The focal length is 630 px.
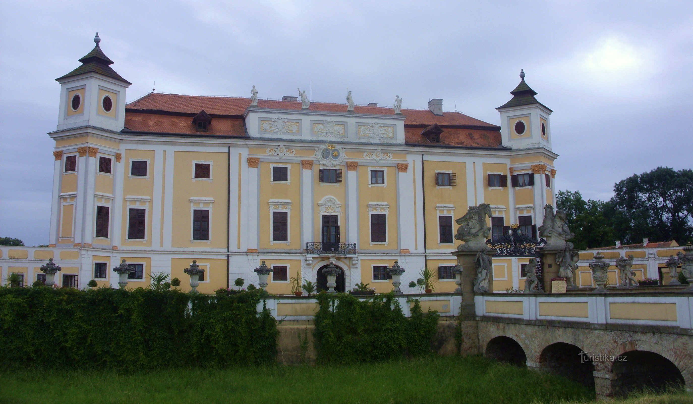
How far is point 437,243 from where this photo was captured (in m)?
38.2

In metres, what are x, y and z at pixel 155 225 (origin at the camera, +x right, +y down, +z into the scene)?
(-10.59, 1.29, 34.81)

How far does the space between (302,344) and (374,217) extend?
16188mm

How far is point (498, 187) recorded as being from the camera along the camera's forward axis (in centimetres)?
3962

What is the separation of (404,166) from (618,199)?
31.8 m

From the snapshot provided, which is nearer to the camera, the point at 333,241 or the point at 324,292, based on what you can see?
the point at 324,292

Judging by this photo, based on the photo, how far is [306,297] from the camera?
23172 millimetres

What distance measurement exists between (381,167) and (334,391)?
69.9 ft

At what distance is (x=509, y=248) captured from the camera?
38.2 metres

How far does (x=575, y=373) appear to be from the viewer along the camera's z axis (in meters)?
18.9

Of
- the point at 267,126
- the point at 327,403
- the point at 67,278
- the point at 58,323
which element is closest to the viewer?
the point at 327,403

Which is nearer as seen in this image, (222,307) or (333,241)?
(222,307)

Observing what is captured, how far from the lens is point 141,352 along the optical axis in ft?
70.4

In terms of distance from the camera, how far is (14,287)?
21922mm

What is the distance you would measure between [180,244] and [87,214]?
16.7 feet

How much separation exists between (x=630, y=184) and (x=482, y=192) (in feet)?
90.0

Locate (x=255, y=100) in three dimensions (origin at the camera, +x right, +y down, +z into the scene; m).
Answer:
(-5.39, -6.00, 37.22)

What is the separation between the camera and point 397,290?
23953mm

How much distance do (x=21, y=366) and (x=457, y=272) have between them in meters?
15.6

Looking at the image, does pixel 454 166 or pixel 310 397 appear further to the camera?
pixel 454 166

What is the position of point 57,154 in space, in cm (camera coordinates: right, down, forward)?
(-1563, -256, 3400)

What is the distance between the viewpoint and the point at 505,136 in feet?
133

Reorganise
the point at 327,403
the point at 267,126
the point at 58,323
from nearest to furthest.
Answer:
the point at 327,403, the point at 58,323, the point at 267,126
